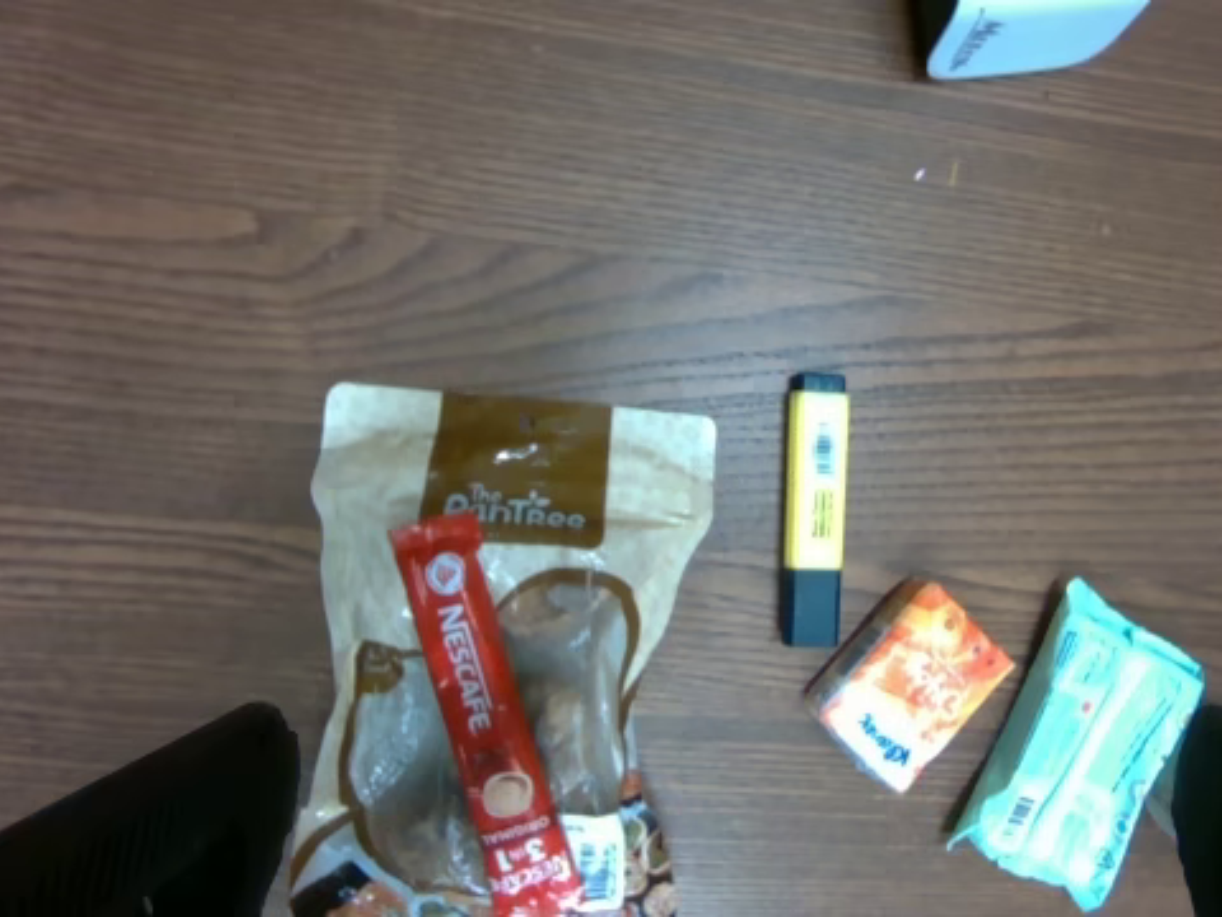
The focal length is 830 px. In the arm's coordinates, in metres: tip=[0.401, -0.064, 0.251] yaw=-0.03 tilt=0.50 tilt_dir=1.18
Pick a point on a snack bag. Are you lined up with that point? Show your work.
Snack bag: at (579, 480)
Spot straight below the gripper: (607, 550)
Offset right in the image ≈ -0.011 m
Offset up in the image ≈ 0.027 m
Image right, in the arm's axes = (cos(yaw), sin(yaw)) = (cos(-0.03), sin(-0.03)) = (1.000, -0.030)
Image up, in the arm's axes = (-sin(yaw), cos(yaw)) = (0.030, 1.000)
Move = offset right × image right + offset up × image up = -0.011 × (1.000, -0.030) + 0.027 × (0.030, 1.000) = (-0.010, 0.027) m
Target = tip + move = (0.401, -0.064) + (-0.010, 0.027) = (0.391, -0.037) m
Length of the move = √((-0.010)² + 0.027²) = 0.029 m
Lined up (within 0.02 m)? 0.029 ≥ 0.02, so no
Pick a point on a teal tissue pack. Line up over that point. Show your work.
Teal tissue pack: at (1111, 691)
Spot straight below the gripper: (607, 550)
Offset right in the image ≈ 0.219 m
Offset up in the image ≈ -0.063 m
Image right, in the arm's axes = (cos(yaw), sin(yaw)) = (cos(-0.03), sin(-0.03)) = (1.000, -0.030)
Image up, in the arm's axes = (-sin(yaw), cos(yaw)) = (0.030, 1.000)
Move = offset right × image right + offset up × image up = 0.219 × (1.000, -0.030) + (-0.063) × (0.030, 1.000) = (0.217, -0.070) m
Target = tip + move = (0.401, -0.064) + (0.217, -0.070) = (0.618, -0.134) m
Length of the move = √(0.217² + (-0.070)²) = 0.228 m
Lined up before moving (within 0.02 m)? 0.228 ≥ 0.02, so no
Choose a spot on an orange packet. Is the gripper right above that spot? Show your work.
Orange packet: at (917, 666)
Spot straight below the gripper: (607, 550)
Offset right in the image ≈ 0.129 m
Offset up in the image ≈ -0.049 m
Image right, in the arm's axes = (cos(yaw), sin(yaw)) = (cos(-0.03), sin(-0.03)) = (1.000, -0.030)
Image up, in the arm's axes = (-sin(yaw), cos(yaw)) = (0.030, 1.000)
Move = offset right × image right + offset up × image up = 0.129 × (1.000, -0.030) + (-0.049) × (0.030, 1.000) = (0.128, -0.053) m
Target = tip + move = (0.401, -0.064) + (0.128, -0.053) = (0.529, -0.117) m
Length of the move = √(0.128² + (-0.053)²) = 0.139 m
Lined up (within 0.02 m)? 0.139 ≥ 0.02, so no
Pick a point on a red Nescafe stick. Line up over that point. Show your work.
Red Nescafe stick: at (533, 877)
Spot straight below the gripper: (607, 550)
Offset right in the image ≈ -0.027 m
Offset up in the image ≈ -0.121 m
Image right, in the arm's axes = (cos(yaw), sin(yaw)) = (cos(-0.03), sin(-0.03)) = (1.000, -0.030)
Image up, in the arm's axes = (-sin(yaw), cos(yaw)) = (0.030, 1.000)
Move = offset right × image right + offset up × image up = -0.027 × (1.000, -0.030) + (-0.121) × (0.030, 1.000) = (-0.031, -0.120) m
Target = tip + move = (0.401, -0.064) + (-0.031, -0.120) = (0.370, -0.184) m
Length of the move = √((-0.031)² + (-0.120)²) = 0.124 m
Lined up before moving (within 0.02 m)? 0.124 ≥ 0.02, so no
